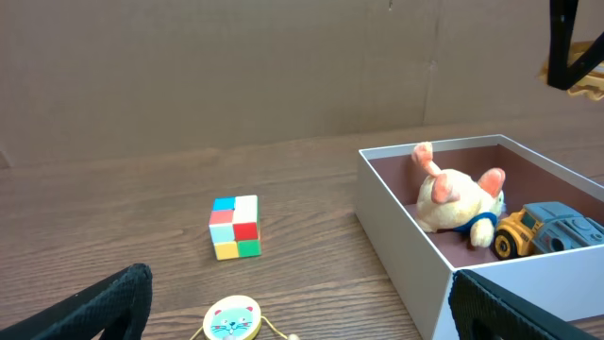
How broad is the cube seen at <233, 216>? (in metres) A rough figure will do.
0.05 metres
